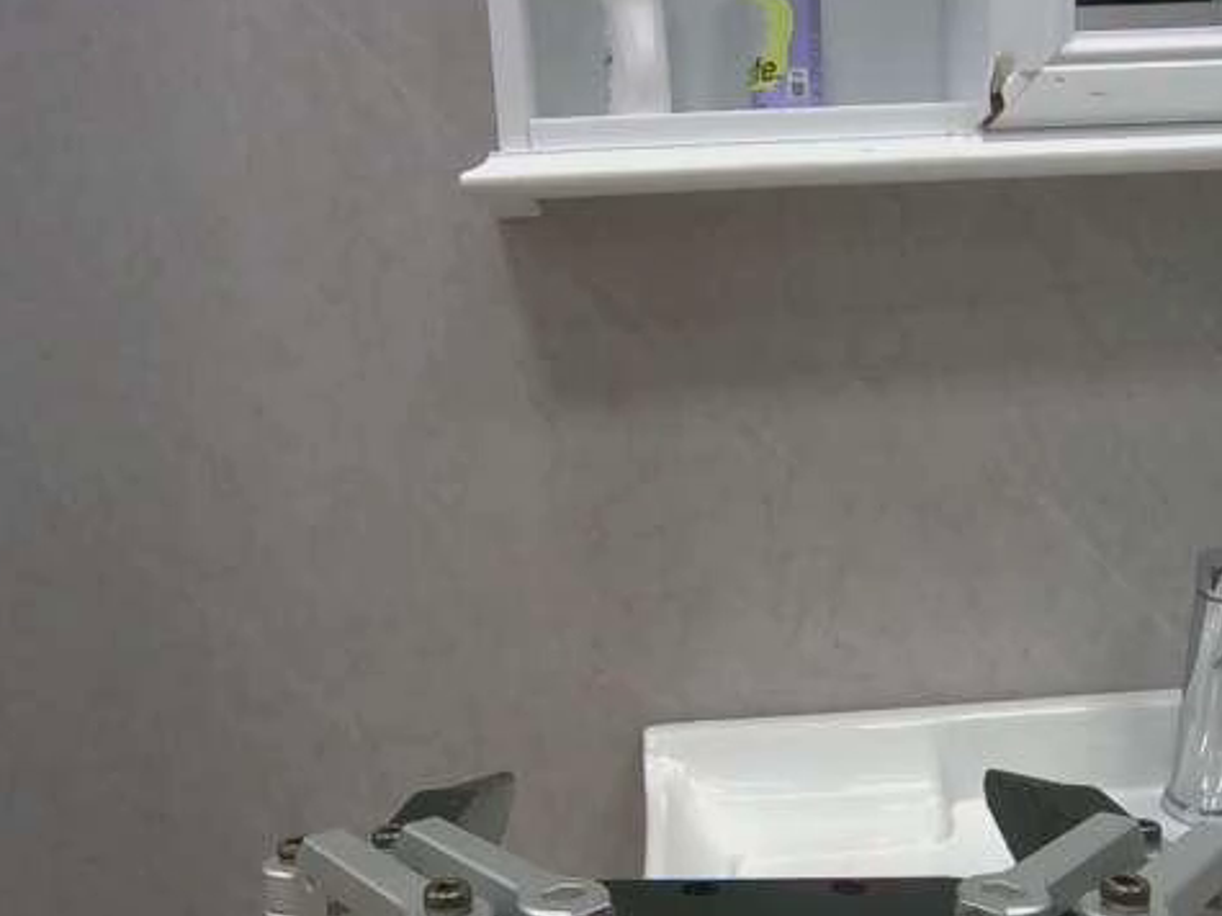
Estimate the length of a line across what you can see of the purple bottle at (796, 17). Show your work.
Real size ≈ 3.6 cm
Edges: (758, 18), (820, 17)
Size in pixels = √((820 - 758)² + (18 - 17)²) = 62 px
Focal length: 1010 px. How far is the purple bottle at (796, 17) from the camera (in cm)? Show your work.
Depth = focal length · real size / size in pixels = 1010 · 3.6 / 62 = 58.6 cm
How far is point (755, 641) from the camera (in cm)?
73.4
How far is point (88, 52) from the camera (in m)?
0.629
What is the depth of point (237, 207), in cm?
65.3
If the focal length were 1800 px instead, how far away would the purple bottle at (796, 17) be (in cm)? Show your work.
Depth = focal length · real size / size in pixels = 1800 · 3.6 / 62 = 104.5 cm
